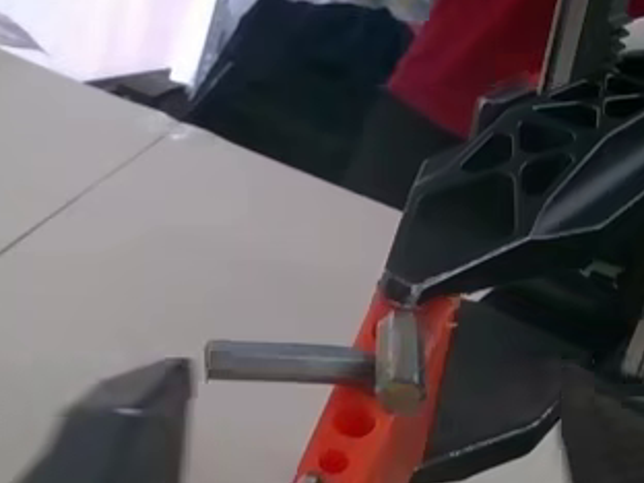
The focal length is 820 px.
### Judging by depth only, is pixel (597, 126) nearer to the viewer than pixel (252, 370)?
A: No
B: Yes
A

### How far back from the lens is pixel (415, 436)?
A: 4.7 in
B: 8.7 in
A

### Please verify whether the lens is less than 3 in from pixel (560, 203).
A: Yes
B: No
B

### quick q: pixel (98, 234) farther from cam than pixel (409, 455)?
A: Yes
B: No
A

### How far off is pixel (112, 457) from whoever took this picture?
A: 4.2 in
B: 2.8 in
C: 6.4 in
B

